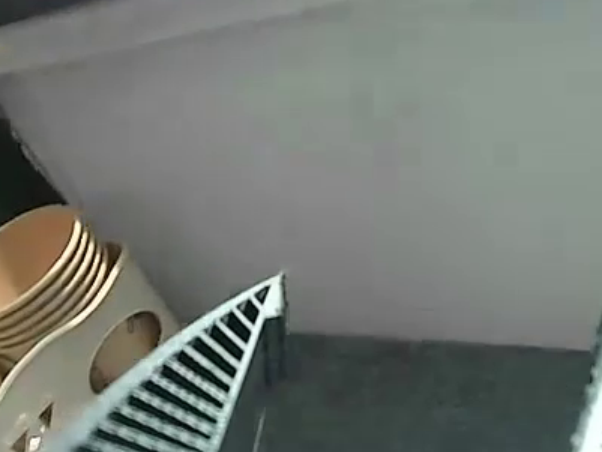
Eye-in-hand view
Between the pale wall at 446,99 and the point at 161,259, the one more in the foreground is the pale wall at 446,99.
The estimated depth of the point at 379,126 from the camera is 35.1 cm.
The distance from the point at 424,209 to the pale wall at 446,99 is 7.6 cm.
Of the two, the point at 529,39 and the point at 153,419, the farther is the point at 529,39.
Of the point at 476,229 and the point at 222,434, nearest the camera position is the point at 222,434.
